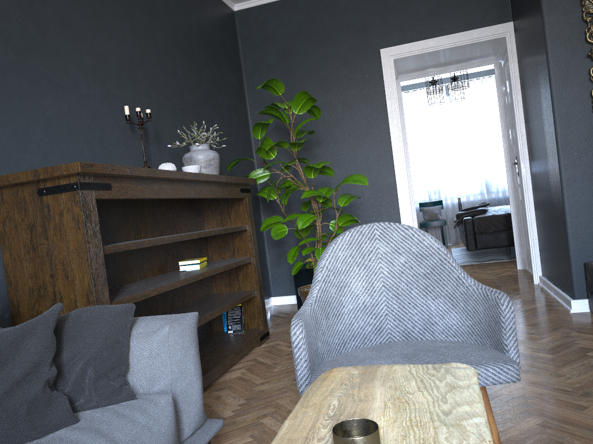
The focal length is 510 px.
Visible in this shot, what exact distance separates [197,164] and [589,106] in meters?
2.54

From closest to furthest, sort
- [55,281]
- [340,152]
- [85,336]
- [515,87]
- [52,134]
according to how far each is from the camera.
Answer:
[85,336] < [55,281] < [52,134] < [515,87] < [340,152]

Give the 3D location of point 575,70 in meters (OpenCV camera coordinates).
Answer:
(1.80, -1.03, 3.31)

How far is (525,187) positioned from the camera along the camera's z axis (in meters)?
4.46

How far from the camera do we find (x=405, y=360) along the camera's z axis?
58.5 inches

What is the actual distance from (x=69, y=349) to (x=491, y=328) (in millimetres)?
1219

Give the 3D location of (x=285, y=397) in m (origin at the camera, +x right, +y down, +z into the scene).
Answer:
(-0.05, 0.81, 2.49)

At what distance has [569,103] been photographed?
10.9 feet

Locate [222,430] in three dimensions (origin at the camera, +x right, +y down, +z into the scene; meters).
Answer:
(-0.32, 0.86, 2.19)

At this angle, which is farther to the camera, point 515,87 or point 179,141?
point 515,87

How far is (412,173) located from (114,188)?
7590mm

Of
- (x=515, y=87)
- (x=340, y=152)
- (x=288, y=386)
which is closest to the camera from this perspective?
(x=288, y=386)

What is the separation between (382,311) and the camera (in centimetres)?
174

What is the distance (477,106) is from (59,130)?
7.73 metres

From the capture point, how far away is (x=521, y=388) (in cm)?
223

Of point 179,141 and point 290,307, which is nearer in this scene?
point 179,141

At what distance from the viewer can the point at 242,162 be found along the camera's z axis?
483 cm

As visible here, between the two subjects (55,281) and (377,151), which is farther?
(377,151)

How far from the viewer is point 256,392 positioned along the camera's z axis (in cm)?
262

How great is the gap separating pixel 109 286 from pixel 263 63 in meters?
3.14

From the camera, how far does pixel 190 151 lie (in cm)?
332

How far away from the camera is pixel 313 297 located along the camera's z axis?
1.62m

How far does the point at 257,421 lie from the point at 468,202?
7483mm
